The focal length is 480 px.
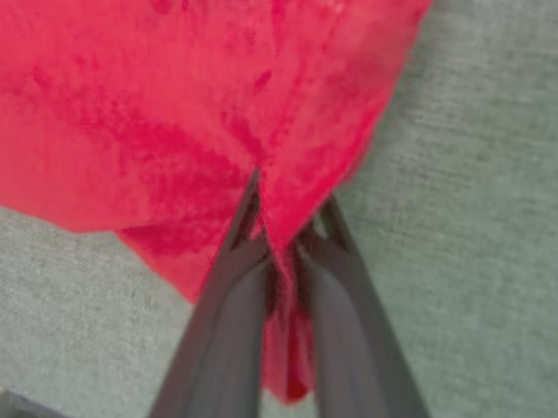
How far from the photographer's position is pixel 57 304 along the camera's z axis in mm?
130

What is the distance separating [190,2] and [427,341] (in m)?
0.089

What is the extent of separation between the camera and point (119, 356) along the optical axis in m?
0.127

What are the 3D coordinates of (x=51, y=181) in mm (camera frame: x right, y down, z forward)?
(-56, -7, 116)

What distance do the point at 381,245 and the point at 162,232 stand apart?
0.165ft

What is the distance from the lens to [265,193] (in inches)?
3.49

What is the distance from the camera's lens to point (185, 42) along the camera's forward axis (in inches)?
3.82

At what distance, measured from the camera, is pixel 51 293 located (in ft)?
0.423

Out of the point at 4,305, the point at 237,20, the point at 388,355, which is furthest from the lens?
the point at 4,305

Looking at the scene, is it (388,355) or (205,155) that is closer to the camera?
(388,355)

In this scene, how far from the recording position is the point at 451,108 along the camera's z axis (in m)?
0.092

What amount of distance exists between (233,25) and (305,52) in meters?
0.017

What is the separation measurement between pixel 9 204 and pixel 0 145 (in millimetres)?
16

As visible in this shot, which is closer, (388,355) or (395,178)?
(388,355)

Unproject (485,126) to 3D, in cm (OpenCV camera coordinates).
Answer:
(4.1, -1.6, 9.1)

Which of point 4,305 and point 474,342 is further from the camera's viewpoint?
point 4,305

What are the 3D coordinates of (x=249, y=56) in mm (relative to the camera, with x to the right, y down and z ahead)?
(-6, -32, 94)

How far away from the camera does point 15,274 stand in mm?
131

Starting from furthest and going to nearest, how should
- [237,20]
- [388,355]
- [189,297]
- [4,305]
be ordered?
[4,305] → [189,297] → [237,20] → [388,355]

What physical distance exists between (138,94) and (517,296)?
3.60 inches

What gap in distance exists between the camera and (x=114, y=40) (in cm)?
10.1

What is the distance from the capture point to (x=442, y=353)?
0.347ft

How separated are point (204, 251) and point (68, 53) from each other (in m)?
0.055
